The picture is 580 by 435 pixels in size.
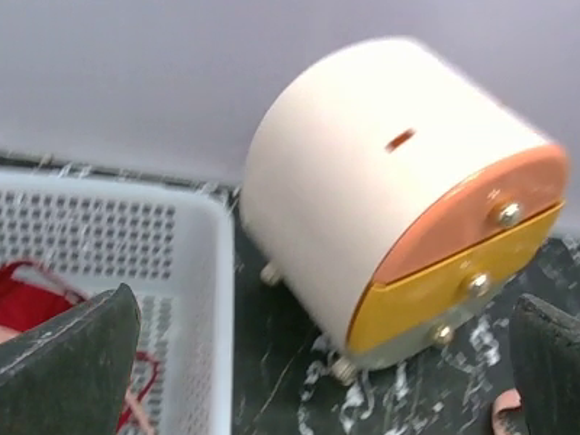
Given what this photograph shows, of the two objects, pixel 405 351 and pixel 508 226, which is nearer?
pixel 508 226

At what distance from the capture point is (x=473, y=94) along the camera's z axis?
48.6 cm

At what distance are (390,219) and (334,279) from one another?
70mm

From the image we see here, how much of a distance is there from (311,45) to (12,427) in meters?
0.583

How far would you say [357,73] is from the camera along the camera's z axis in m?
0.486

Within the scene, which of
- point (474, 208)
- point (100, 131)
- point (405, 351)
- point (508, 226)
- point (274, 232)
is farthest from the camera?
point (100, 131)

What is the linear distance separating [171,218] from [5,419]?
47.8cm

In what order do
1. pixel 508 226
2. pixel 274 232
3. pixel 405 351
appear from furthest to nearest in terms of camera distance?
pixel 405 351
pixel 274 232
pixel 508 226

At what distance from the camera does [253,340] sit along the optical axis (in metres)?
0.588

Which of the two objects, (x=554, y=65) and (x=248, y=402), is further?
(x=554, y=65)

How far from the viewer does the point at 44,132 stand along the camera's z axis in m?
0.726

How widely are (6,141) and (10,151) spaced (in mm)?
12

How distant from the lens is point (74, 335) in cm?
11.9

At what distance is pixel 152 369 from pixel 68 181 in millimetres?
177

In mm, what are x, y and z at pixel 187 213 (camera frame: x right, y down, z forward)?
(-89, -3, 562)

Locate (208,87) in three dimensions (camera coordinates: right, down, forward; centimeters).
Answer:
(-8.6, -13.8, 67.7)

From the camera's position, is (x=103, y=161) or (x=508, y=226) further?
(x=103, y=161)

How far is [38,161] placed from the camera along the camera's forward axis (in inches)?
28.95

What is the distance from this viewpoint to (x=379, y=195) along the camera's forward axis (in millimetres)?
428

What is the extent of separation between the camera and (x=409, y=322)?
1.613ft

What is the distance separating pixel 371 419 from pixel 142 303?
23.6cm

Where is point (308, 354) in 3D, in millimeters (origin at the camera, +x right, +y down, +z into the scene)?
(18, 129, 586)

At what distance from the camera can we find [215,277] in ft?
1.652
